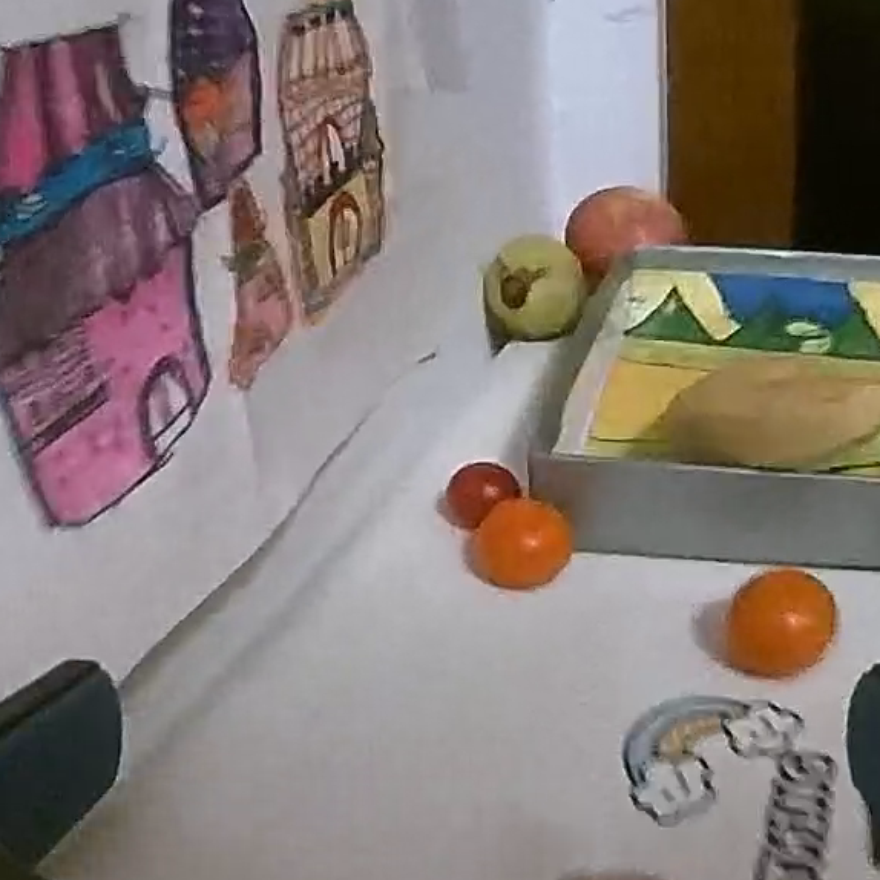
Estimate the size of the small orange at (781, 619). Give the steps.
Actual size ~ 3.1 cm
Edges: (781, 569), (781, 675)
Size in the image = 675 - 569 = 106 px
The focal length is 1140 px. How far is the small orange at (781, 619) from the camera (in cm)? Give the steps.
Distance = focal length * actual size / size in the image = 1140 * 3.1 / 106 = 33.3 cm
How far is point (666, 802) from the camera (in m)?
0.28
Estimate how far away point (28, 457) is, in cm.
23.9
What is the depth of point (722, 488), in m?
0.37
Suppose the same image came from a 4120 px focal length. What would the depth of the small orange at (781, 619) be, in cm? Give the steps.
Distance = focal length * actual size / size in the image = 4120 * 3.1 / 106 = 120.5 cm
